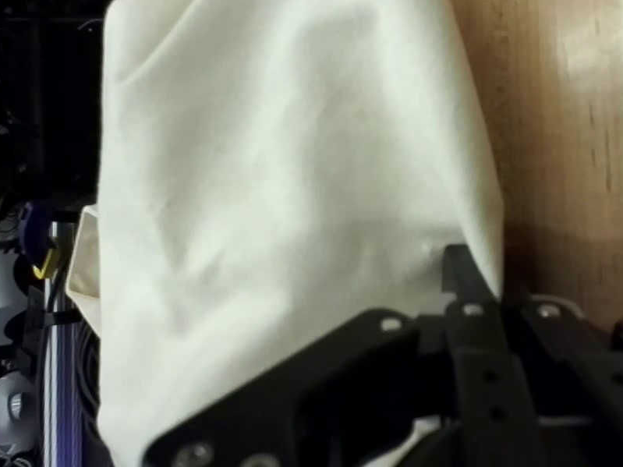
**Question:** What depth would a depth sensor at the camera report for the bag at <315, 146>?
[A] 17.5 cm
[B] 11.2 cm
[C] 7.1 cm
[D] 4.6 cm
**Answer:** [A] 17.5 cm

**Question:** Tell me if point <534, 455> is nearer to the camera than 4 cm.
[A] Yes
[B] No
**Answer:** [B] No

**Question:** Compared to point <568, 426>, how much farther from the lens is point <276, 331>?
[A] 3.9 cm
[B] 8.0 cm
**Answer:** [B] 8.0 cm

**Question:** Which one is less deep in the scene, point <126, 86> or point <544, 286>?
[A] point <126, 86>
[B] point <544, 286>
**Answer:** [B] point <544, 286>

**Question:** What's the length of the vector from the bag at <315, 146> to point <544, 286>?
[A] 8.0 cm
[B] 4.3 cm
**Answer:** [A] 8.0 cm

